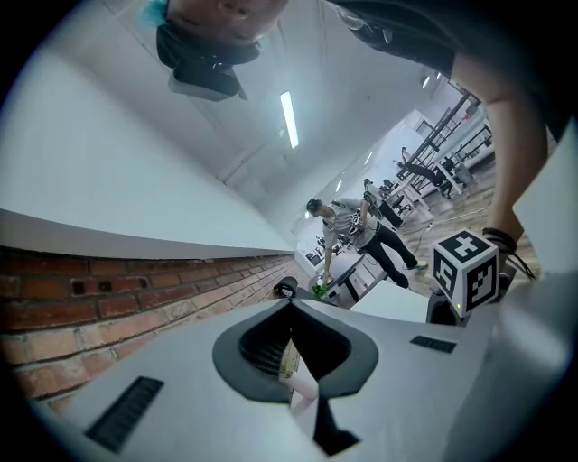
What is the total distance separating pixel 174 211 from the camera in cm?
44.7

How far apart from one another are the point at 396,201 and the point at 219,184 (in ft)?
14.597

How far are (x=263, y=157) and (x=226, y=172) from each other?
83.1cm

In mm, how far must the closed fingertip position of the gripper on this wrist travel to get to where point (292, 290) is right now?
977

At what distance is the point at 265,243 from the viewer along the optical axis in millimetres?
1358

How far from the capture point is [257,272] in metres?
1.027

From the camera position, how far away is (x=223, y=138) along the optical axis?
1555 millimetres

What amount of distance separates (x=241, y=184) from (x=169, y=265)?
2.370 metres

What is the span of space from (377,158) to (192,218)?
5.631 m

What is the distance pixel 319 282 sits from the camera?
1466mm

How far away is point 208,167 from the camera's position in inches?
67.01

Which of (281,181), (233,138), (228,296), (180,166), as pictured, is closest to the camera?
(228,296)

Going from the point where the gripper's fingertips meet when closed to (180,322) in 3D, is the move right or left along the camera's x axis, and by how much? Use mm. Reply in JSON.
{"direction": "left", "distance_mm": 327}

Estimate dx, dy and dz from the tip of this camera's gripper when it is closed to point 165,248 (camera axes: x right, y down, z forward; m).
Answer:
(-0.387, -0.003, 0.225)

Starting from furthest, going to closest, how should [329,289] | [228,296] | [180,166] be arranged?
[329,289] → [180,166] → [228,296]

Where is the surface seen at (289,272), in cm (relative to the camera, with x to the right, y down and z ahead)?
(0.9, 56.4, 184.4)

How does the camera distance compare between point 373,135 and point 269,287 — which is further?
point 373,135

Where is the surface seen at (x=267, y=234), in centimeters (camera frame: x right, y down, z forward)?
(-29.1, 2.4, 187.0)

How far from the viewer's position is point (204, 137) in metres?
1.359

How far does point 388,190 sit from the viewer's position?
3632 mm

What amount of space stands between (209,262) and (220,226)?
0.223 m

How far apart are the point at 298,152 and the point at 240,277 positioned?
9.483 feet

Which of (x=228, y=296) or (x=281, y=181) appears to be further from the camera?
(x=281, y=181)

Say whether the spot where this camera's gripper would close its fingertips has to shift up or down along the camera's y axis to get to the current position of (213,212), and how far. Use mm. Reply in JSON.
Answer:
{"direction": "up", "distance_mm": 182}

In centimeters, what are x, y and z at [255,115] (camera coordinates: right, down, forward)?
(-47.4, -166.2, 154.2)

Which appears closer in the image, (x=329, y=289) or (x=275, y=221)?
(x=329, y=289)

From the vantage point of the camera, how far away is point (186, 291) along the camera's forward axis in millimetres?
400
